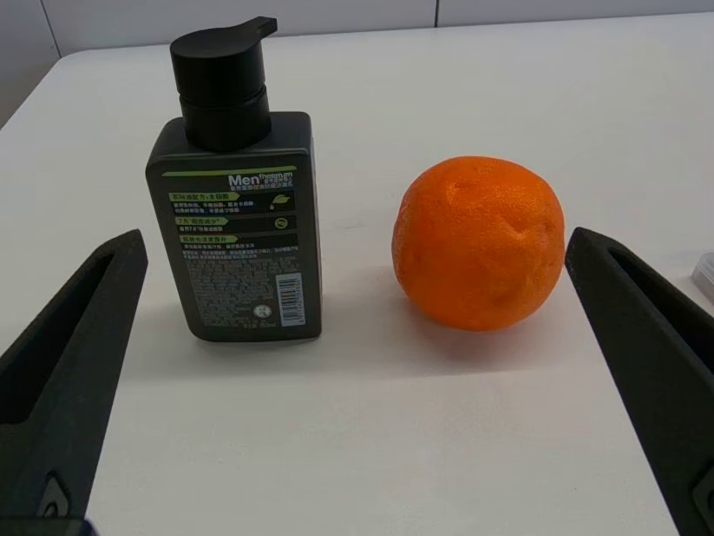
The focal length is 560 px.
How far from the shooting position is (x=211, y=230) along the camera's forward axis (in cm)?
22.3

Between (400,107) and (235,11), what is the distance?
22.9 centimetres

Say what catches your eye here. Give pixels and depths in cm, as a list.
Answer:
- dark pump bottle [235, 202]: 21.5 cm
- orange [477, 241]: 23.0 cm

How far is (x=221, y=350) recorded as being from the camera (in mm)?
266

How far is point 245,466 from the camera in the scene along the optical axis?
220 millimetres

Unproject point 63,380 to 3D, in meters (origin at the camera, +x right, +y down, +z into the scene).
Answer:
(-0.042, 0.016, 0.077)

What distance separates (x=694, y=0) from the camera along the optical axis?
60.2 cm

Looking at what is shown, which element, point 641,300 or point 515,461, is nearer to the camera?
point 641,300

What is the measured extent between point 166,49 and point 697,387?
59.3cm

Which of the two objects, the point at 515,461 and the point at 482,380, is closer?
the point at 515,461

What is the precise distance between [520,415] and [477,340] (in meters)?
0.043

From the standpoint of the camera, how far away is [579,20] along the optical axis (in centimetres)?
60.3

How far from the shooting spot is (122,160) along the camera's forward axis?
402 mm

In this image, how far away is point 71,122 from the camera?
1.467ft

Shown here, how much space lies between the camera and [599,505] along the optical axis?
0.210 m

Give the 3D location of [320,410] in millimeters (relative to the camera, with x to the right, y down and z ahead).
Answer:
(-16, 61, 240)

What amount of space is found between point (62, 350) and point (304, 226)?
0.472 feet

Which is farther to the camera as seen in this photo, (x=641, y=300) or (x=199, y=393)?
(x=199, y=393)
